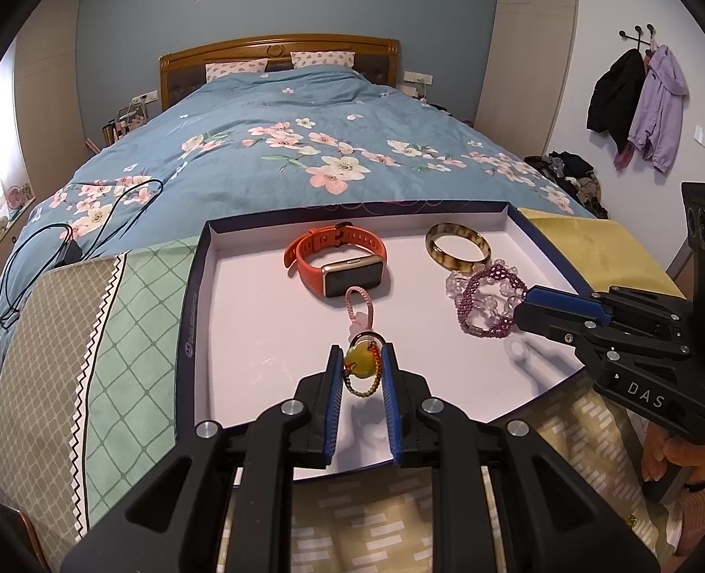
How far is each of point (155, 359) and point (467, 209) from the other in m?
0.290

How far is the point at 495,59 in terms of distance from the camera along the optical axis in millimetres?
1558

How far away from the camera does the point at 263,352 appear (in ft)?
0.515

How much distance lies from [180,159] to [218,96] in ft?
3.308

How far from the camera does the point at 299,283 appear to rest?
0.197m

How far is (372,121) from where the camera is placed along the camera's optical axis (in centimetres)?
89.6

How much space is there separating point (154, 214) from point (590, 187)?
1.856m

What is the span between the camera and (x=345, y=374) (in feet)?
0.393

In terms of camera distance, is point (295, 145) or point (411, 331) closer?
point (411, 331)

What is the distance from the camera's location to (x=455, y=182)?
0.531m

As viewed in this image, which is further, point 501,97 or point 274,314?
point 501,97

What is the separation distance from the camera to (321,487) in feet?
0.356

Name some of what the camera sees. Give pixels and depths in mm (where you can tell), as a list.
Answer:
- orange smartwatch (339, 261)
- black cable (70, 252)
- amber bangle (457, 246)
- white tray (247, 352): 156 mm
- pink cord charm (359, 302)
- blue floral duvet (312, 138)

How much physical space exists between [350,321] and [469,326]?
79 millimetres

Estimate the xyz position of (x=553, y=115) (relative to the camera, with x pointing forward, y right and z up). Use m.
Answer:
(1.267, 1.355, 1.151)

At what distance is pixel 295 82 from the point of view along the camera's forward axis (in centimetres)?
131.7

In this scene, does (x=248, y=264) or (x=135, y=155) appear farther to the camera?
(x=135, y=155)

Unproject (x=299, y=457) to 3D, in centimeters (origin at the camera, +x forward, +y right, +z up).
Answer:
(6.7, -1.5, -4.8)
